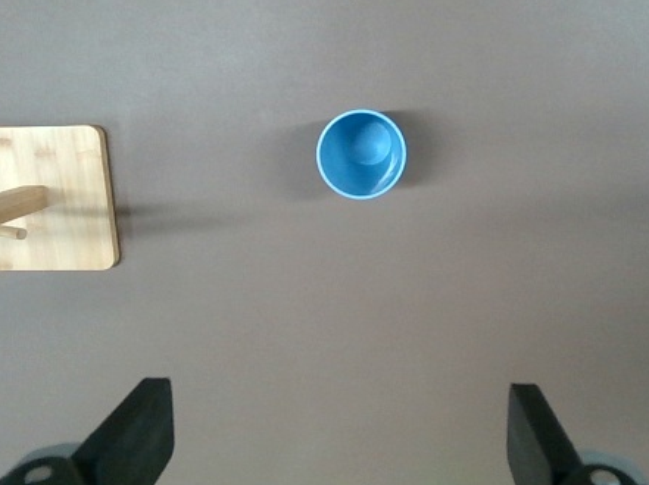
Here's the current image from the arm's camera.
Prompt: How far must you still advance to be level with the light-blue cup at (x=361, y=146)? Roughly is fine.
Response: I'd say 17 in.

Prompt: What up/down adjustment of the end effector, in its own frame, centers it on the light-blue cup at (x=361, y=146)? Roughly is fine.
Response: Move the gripper 3 in up.

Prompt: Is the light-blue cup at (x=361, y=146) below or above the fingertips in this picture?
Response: In the picture, the light-blue cup at (x=361, y=146) is above the fingertips.

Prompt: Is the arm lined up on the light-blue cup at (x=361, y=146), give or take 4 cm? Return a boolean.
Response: false

